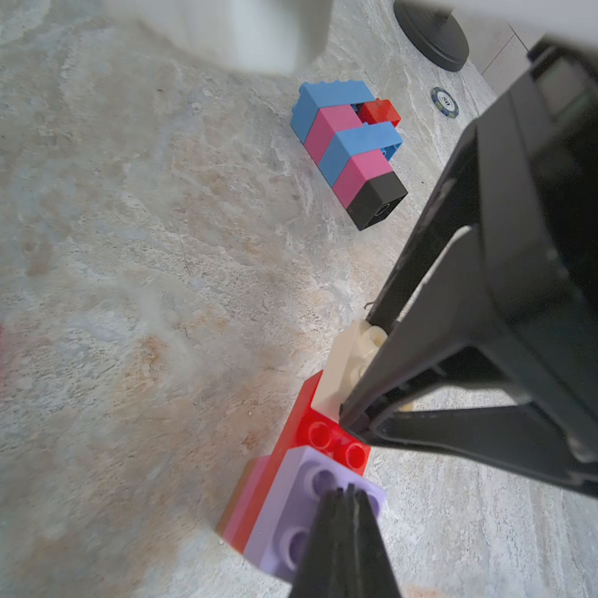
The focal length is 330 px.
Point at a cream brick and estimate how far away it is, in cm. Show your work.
Pixel: (349, 357)
Opposite edges: (318, 411), (369, 324)
Size in pixels = √((369 - 318)² + (411 - 324)²) = 101 px
Actual size ≈ 3.6 cm
Depth = focal length · actual size / size in pixels = 330 · 3.6 / 101 = 11.8 cm
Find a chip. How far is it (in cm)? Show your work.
Pixel: (444, 102)
Opposite edges: (432, 88), (456, 116)
Size in pixels = √((456 - 432)² + (116 - 88)²) = 37 px
Actual size ≈ 4.3 cm
Depth = focal length · actual size / size in pixels = 330 · 4.3 / 37 = 38.4 cm
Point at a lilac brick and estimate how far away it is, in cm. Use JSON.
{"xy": [292, 497], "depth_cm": 10.0}
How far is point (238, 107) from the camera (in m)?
0.248
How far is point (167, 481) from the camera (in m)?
0.152
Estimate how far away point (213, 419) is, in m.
0.169
